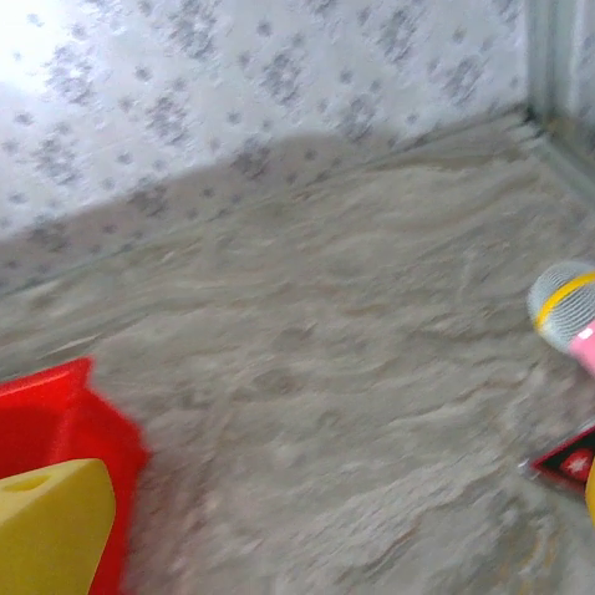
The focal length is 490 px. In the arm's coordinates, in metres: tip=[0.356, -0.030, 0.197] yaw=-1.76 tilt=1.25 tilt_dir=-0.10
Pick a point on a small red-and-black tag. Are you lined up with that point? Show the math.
Small red-and-black tag: at (580, 456)
Where the gripper would land if lowered straight down: below the image
Gap right in the image ~ 0.078 m
Gap up in the image ~ 0.078 m
Image right, in the arm's axes = (cos(yaw), sin(yaw)) = (cos(-1.76), sin(-1.76)) = (-0.188, -0.982)
Image up, in the arm's axes = (-sin(yaw), cos(yaw)) = (0.982, -0.188)
Move = gap right * image right + gap up * image up = 0.078 * (-0.188, -0.982) + 0.078 * (0.982, -0.188) = (0.062, -0.091) m
Goal = tip + move = (0.356, -0.030) + (0.062, -0.091) = (0.418, -0.121) m
Distance to move = sqrt(0.062**2 + (-0.091)**2) = 0.110 m
Lined up (within 0.02 m)? 0.110 >= 0.02, so no
